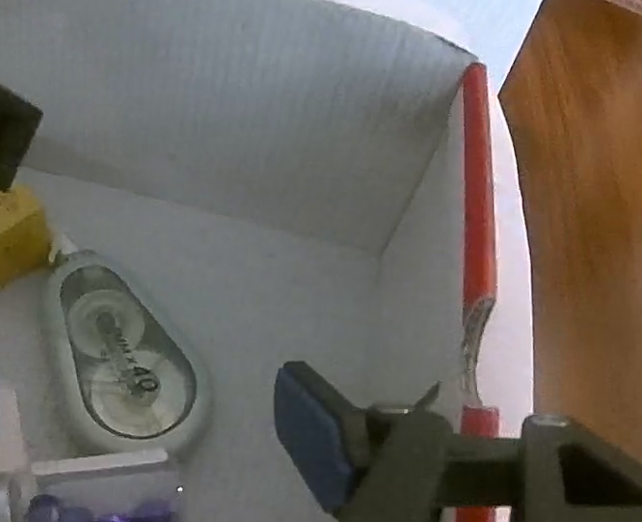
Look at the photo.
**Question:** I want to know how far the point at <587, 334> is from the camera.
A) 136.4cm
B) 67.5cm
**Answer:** A

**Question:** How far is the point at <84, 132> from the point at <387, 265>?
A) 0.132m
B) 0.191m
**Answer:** A

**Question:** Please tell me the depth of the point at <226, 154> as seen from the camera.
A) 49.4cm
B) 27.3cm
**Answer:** B

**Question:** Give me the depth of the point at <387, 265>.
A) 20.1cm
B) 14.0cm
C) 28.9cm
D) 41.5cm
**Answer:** C

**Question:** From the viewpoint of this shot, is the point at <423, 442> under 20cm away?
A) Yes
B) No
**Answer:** A

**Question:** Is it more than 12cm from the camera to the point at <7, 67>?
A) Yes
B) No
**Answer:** A

